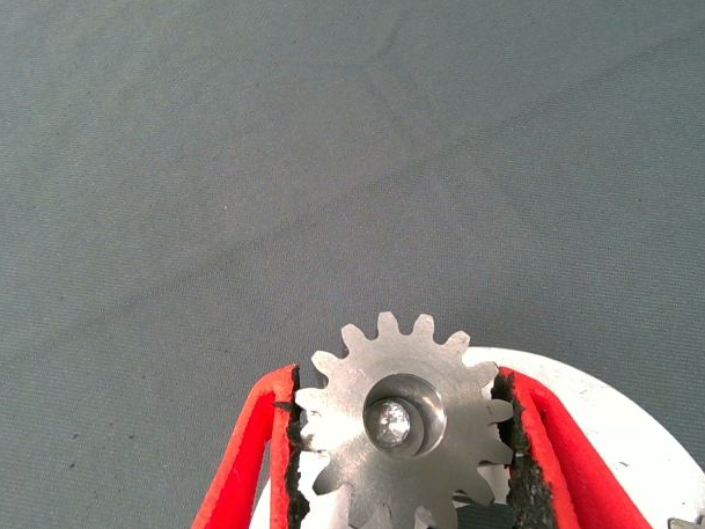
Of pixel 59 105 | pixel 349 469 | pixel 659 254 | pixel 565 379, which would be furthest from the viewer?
pixel 59 105

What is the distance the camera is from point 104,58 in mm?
200

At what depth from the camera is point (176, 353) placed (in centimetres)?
15.0

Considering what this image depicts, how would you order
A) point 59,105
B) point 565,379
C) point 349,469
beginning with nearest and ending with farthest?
point 349,469
point 565,379
point 59,105

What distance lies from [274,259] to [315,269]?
0.049ft

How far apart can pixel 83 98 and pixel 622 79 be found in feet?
0.733

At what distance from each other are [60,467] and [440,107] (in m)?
0.183

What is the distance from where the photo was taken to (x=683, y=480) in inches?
4.80

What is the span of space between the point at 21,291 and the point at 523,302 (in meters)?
0.177

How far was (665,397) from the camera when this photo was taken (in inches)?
5.45

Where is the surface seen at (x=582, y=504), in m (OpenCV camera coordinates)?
(0.035, 0.036, 0.067)

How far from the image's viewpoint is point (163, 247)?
165 millimetres

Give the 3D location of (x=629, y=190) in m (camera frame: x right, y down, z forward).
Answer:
(0.101, -0.027, 0.164)

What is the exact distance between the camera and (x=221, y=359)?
14.9 centimetres

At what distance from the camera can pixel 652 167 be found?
0.547 feet

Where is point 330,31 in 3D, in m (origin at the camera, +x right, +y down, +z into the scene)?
(-0.010, -0.102, 0.199)

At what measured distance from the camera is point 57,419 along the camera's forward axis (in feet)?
0.474

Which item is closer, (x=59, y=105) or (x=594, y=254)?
(x=594, y=254)

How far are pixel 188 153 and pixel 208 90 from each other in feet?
0.102

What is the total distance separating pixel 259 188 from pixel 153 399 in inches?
3.26

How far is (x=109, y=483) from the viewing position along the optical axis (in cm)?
13.7

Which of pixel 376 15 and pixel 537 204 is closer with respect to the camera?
pixel 537 204
